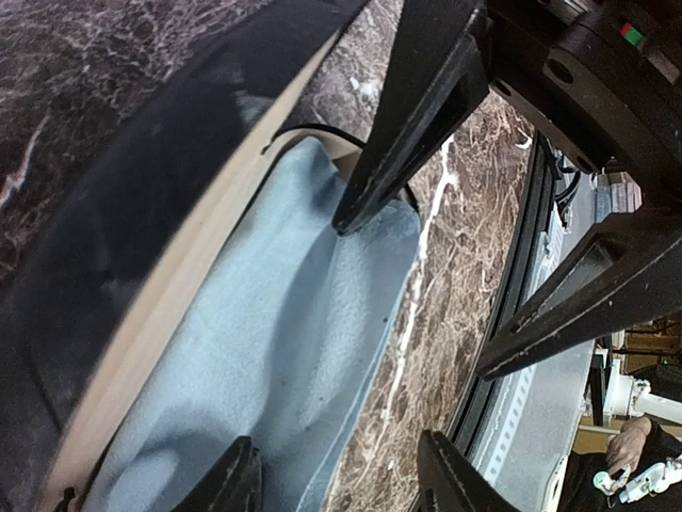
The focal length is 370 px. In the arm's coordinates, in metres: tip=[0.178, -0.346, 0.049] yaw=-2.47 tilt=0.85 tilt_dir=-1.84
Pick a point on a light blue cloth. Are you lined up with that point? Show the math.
Light blue cloth: at (287, 342)
Going straight down, the gripper lands at: (339, 451)
Error right in the picture ≈ 0.000 m
Error up in the picture ≈ 0.028 m
Picture right, in the arm's axes = (cos(yaw), sin(yaw)) = (cos(-2.47), sin(-2.47)) = (-0.783, -0.622)
Picture up, in the arm's axes = (-sin(yaw), cos(yaw)) = (0.622, -0.783)
Move = error right · picture right + error up · picture up = 0.000 · (-0.783, -0.622) + 0.028 · (0.622, -0.783) = (0.017, -0.022) m
Target = tip + move = (0.178, -0.346) + (0.017, -0.022) = (0.195, -0.368) m
Length of the move = √(0.017² + (-0.022)²) = 0.028 m
Lined up (within 0.02 m)? 0.028 ≥ 0.02, so no
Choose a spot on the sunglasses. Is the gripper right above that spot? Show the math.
Sunglasses: at (320, 130)
Going straight down, the gripper lands at: (339, 451)
Error right in the picture ≈ 0.024 m, after correcting for the viewing angle (in raw pixels, the point is left of the landing spot)
Error up in the picture ≈ 0.105 m
Picture right, in the arm's axes = (cos(yaw), sin(yaw)) = (cos(-2.47), sin(-2.47)) = (-0.783, -0.622)
Picture up, in the arm's axes = (-sin(yaw), cos(yaw)) = (0.622, -0.783)
Move = error right · picture right + error up · picture up = 0.024 · (-0.783, -0.622) + 0.105 · (0.622, -0.783) = (0.047, -0.097) m
Target = tip + move = (0.178, -0.346) + (0.047, -0.097) = (0.225, -0.443) m
Length of the move = √(0.047² + (-0.097)²) = 0.108 m
Lined up (within 0.02 m)? 0.108 ≥ 0.02, so no
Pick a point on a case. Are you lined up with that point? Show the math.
Case: at (139, 191)
Going straight down, the gripper lands at: (339, 451)
Error right in the picture ≈ -0.043 m
Error up in the picture ≈ 0.073 m
Picture right, in the arm's axes = (cos(yaw), sin(yaw)) = (cos(-2.47), sin(-2.47)) = (-0.783, -0.622)
Picture up, in the arm's axes = (-sin(yaw), cos(yaw)) = (0.622, -0.783)
Move = error right · picture right + error up · picture up = -0.043 · (-0.783, -0.622) + 0.073 · (0.622, -0.783) = (0.079, -0.030) m
Target = tip + move = (0.178, -0.346) + (0.079, -0.030) = (0.257, -0.376) m
Length of the move = √(0.079² + (-0.030)²) = 0.085 m
Lined up (within 0.02 m)? 0.085 ≥ 0.02, so no
